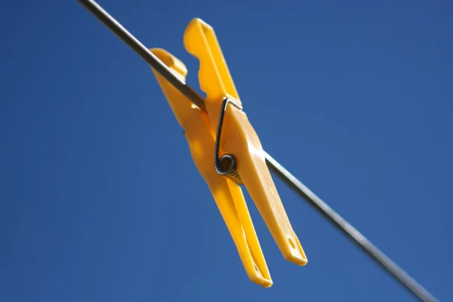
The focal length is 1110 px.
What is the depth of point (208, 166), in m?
0.309
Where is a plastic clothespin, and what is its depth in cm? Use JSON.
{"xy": [232, 152], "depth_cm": 30.1}
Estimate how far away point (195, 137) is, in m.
0.312
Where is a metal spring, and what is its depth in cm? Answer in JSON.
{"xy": [227, 158], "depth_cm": 30.0}
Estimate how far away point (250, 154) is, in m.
0.298
